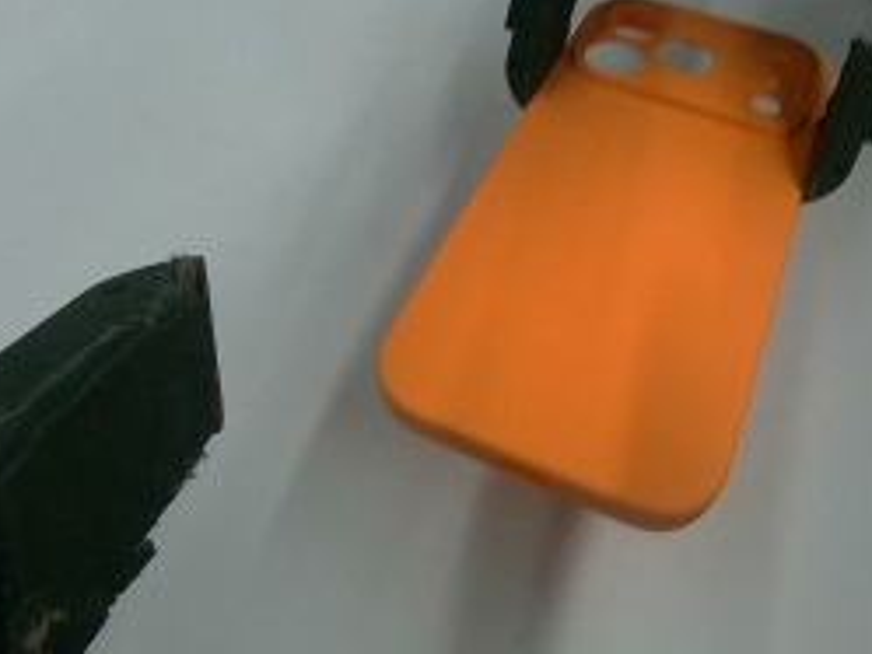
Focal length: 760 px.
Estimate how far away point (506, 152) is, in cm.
19.4
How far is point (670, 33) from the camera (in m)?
0.225
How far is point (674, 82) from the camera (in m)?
0.210
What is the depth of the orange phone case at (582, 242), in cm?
17.4
